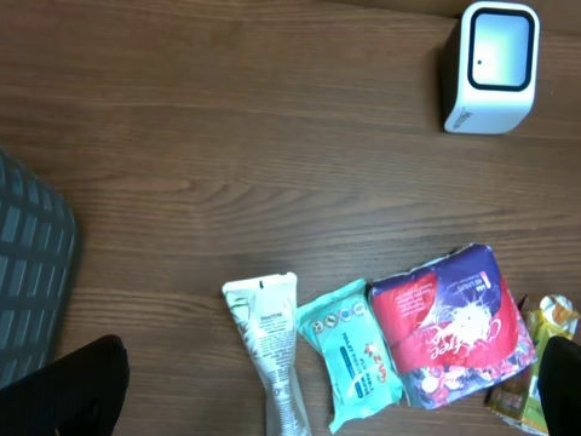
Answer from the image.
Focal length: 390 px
How far off is the point at <262, 310> from whoever took this picture?
Answer:
Depth: 0.371 m.
Which one's nearer, the point at <155, 72> or the point at <324, 331>?
Answer:
The point at <324, 331> is closer to the camera.
Can you tell me which is farther away, the point at <368, 294> or the point at <427, 115>?
Answer:
That's the point at <427, 115>.
How far does the point at <323, 269> lie from the point of view of this shot?
Answer:
Approximately 0.424 m.
